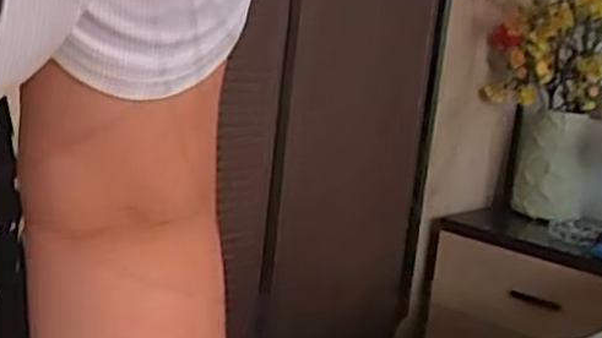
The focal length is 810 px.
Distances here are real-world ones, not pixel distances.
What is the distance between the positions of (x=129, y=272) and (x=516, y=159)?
1749mm

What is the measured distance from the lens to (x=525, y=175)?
1926 millimetres

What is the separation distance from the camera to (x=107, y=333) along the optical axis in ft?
1.114

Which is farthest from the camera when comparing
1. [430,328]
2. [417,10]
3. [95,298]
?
[430,328]

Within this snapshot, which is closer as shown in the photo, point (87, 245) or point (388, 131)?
point (87, 245)

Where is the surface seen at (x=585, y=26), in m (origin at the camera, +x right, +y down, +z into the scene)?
(0.631, -0.317, 1.776)

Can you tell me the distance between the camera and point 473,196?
2009 mm

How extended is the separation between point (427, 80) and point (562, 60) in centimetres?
32.2

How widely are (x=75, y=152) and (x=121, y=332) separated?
77 mm

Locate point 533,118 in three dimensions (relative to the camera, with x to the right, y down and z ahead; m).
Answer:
(0.557, -0.122, 1.920)

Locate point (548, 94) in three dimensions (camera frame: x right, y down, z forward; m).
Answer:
(0.574, -0.172, 1.860)

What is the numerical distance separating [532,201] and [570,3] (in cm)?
46.7

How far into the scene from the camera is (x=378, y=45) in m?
1.730

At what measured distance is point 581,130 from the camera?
1897 millimetres

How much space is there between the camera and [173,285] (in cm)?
35.2

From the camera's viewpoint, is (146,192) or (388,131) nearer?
(146,192)

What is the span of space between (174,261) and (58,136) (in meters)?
0.073

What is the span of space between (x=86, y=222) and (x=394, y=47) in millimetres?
1437

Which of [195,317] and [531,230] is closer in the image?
[195,317]

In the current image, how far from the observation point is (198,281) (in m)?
0.371

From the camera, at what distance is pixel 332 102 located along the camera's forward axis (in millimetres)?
1730

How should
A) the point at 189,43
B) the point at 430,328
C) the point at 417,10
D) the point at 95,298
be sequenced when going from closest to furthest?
the point at 189,43, the point at 95,298, the point at 417,10, the point at 430,328

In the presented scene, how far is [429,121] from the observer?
5.792ft
